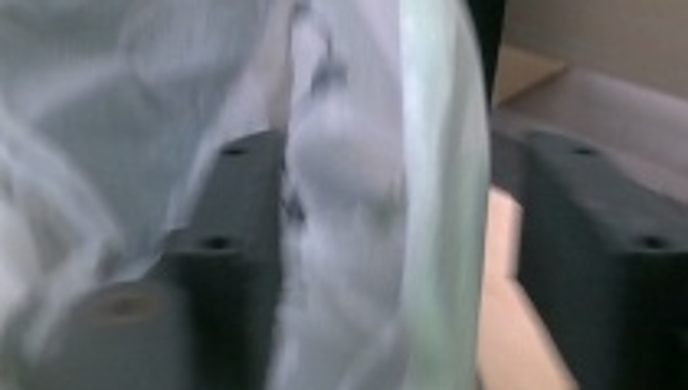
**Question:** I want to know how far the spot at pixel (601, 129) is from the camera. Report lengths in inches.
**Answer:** 77.5 in.

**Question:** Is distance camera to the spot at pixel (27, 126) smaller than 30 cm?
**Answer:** Yes.

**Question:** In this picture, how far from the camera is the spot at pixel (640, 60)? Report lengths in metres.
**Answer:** 1.622 m.

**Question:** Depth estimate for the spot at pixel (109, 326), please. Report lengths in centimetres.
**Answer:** 6.9 cm.

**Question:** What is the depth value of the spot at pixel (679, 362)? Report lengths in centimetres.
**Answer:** 7.6 cm.

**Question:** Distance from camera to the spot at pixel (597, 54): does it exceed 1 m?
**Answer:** Yes.

